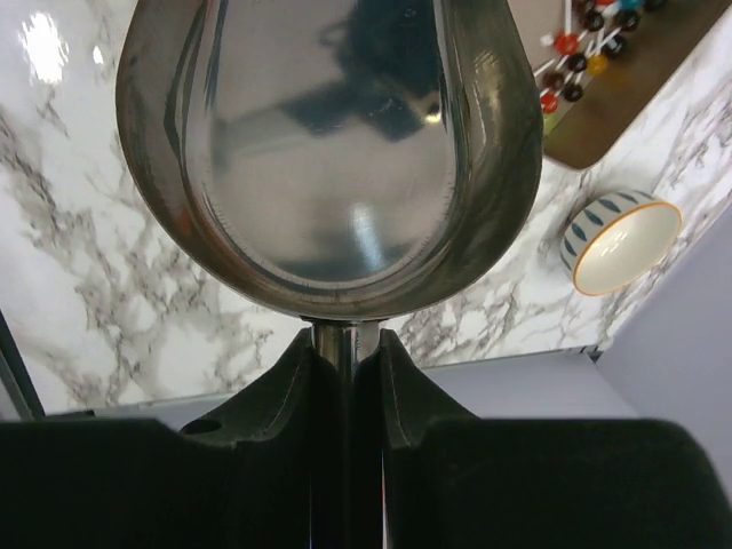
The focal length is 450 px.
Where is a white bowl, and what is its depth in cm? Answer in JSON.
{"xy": [619, 237], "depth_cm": 46.1}
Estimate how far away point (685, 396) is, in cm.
58.4
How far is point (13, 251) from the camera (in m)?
0.295
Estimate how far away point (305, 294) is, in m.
0.131
